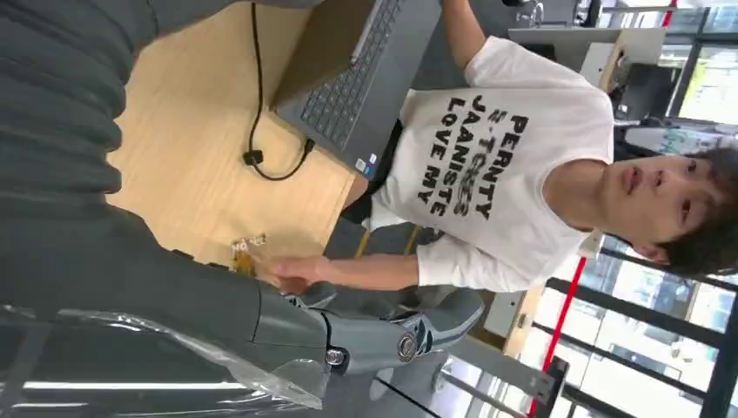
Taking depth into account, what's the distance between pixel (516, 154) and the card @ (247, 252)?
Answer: approximately 510 mm
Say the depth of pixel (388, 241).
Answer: approximately 2409 mm
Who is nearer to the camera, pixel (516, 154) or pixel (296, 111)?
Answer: pixel (296, 111)
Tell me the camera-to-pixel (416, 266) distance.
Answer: approximately 708 mm
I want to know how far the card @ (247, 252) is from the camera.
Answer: approximately 507 mm
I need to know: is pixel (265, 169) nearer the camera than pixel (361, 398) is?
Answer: yes
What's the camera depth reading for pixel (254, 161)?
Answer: approximately 469 mm
